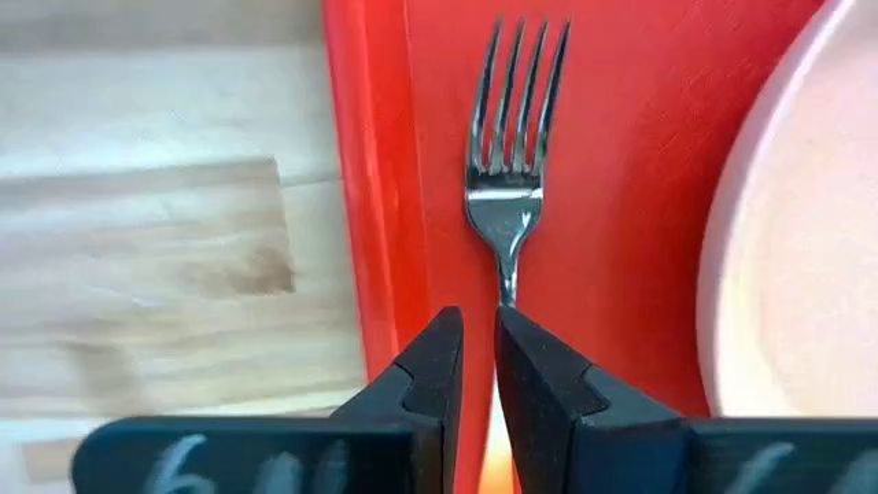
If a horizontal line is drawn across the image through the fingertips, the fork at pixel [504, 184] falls above it.
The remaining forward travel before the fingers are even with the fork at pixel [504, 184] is 2 inches.
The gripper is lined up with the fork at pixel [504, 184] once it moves 0 inches to the right and 1 inch up.
